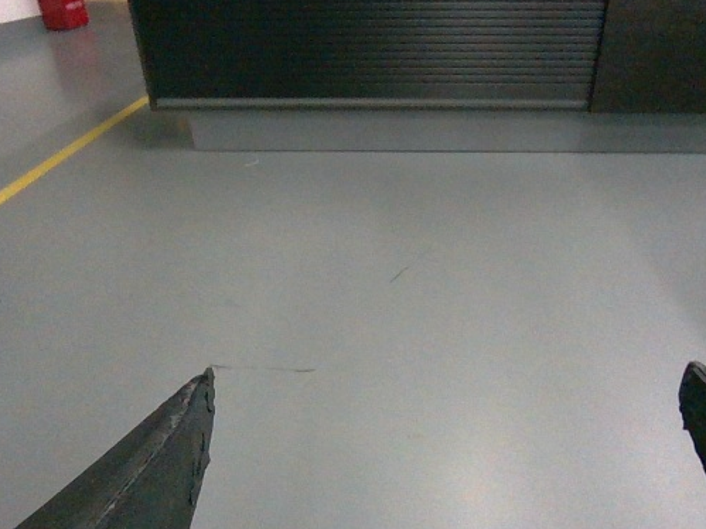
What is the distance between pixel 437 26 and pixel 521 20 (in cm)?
22.7

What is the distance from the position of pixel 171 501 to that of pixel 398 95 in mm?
1649

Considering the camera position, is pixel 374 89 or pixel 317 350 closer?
pixel 317 350

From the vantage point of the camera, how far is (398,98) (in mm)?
1646

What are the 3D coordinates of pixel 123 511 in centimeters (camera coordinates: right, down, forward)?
(-2.9, 3.2, 7.5)

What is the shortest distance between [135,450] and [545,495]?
765mm

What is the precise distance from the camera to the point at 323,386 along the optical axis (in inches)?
36.43

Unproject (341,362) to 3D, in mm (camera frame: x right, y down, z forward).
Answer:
(-18, 167, 970)

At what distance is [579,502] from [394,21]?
129.1 centimetres

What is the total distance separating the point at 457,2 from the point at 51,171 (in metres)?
1.283

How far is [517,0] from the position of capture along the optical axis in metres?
1.492

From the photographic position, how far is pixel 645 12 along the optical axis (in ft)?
4.806

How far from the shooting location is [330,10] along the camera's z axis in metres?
1.548

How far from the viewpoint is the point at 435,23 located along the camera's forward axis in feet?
5.045

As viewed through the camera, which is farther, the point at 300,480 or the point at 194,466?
the point at 300,480

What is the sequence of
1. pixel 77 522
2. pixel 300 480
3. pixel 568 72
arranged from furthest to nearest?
pixel 568 72 > pixel 300 480 > pixel 77 522

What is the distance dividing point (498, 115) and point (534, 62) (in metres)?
0.186

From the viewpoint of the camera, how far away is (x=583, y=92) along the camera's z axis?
158.8cm

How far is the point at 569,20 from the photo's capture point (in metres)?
1.505

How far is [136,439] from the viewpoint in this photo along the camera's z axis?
0.281 feet

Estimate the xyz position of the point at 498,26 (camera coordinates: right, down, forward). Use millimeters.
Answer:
(399, -653, 1525)

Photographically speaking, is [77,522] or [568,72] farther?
[568,72]

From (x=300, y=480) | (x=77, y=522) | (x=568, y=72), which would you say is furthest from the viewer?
(x=568, y=72)
